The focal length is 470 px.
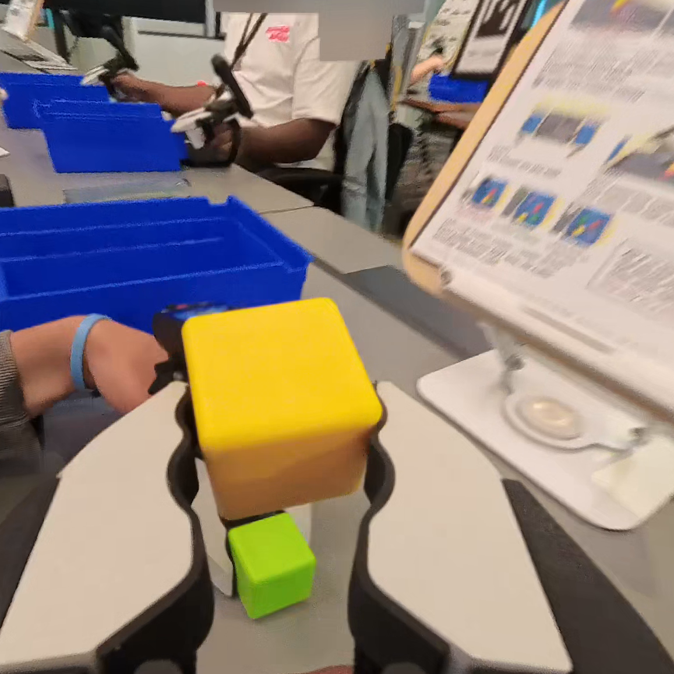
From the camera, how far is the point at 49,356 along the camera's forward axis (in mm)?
306

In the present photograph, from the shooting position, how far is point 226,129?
1.128 meters

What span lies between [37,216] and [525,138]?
473 millimetres

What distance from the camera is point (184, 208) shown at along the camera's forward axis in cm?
58.8

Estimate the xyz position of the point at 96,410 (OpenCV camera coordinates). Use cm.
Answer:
(-21.6, 6.8, 39.5)

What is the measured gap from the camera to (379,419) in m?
0.108

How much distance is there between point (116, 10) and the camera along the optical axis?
3504mm

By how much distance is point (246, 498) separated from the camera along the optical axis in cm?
11.2

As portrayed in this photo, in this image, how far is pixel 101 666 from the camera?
0.051m

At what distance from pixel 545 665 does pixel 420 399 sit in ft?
1.422

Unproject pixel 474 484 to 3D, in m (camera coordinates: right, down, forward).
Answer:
(0.026, 0.029, 0.090)

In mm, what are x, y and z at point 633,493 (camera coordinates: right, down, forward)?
(247, 137, 406)

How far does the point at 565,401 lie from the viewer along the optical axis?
1.662 ft

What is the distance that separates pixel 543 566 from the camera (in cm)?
7.3

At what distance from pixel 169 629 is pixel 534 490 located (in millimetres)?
400
